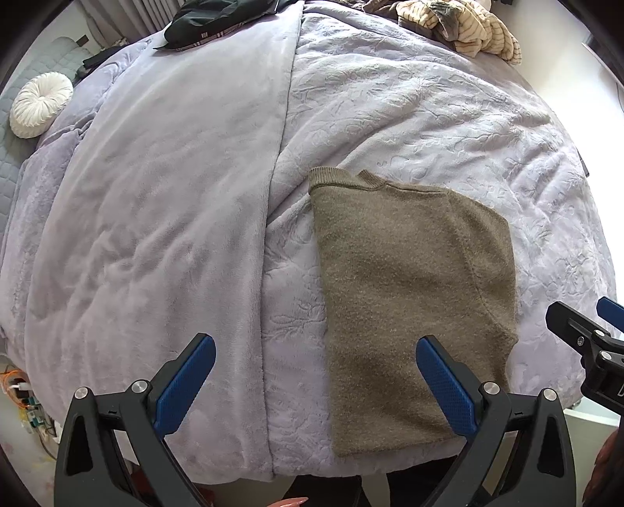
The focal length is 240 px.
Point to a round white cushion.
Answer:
(39, 103)

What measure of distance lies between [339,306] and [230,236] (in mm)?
142

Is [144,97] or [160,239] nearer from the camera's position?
[160,239]

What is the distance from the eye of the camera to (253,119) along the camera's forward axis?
0.311 metres

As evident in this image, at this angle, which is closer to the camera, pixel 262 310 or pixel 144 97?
pixel 262 310

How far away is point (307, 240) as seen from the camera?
0.265 meters

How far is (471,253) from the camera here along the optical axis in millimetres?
237

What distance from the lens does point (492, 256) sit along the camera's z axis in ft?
0.762

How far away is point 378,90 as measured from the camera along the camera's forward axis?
0.312 m

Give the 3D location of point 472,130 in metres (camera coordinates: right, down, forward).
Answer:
(0.265, -0.221, 0.285)

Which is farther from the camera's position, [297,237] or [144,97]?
[144,97]

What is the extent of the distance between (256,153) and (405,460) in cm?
42.5

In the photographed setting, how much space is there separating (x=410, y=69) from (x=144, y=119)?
0.532m

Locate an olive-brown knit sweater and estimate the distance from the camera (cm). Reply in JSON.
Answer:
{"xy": [410, 296], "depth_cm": 22.8}

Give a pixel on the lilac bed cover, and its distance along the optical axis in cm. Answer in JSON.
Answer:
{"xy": [175, 194], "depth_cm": 28.3}

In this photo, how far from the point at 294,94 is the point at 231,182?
0.197 metres

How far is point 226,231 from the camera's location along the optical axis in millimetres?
263

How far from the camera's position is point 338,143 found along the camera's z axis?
28.7 cm

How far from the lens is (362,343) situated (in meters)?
0.211

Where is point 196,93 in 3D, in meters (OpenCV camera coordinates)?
(-0.220, -0.331, 0.340)
